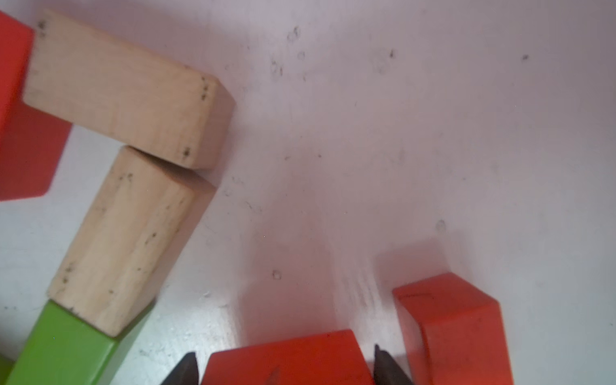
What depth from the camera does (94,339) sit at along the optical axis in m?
0.097

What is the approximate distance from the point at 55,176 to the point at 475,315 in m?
0.178

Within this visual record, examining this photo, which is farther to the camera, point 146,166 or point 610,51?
point 610,51

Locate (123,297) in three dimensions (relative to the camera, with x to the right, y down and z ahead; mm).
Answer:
(-71, 38, 97)

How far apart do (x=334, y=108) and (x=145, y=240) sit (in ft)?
0.295

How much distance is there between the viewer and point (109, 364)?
102 millimetres

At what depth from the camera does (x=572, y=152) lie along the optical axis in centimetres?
13.0

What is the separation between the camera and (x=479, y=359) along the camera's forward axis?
0.106m

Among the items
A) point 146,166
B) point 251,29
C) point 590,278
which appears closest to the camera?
point 146,166

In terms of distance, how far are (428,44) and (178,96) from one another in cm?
10.2

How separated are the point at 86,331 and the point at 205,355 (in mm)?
53

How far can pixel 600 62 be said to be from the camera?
0.128m

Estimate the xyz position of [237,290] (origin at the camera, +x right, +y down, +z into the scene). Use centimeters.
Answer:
(-3.4, 4.4, 12.5)

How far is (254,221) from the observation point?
12.1 cm

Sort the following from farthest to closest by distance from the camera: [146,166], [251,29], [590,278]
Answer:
[590,278] → [251,29] → [146,166]

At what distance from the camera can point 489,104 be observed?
12.6cm

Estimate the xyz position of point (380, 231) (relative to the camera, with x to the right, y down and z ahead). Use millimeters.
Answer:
(33, 17, 127)

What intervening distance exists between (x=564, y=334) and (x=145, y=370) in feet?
0.679

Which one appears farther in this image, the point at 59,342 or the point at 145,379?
the point at 145,379

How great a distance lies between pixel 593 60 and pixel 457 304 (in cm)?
11.3

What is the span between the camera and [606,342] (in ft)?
0.455

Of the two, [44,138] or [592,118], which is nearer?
[44,138]

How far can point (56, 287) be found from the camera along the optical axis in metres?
0.094
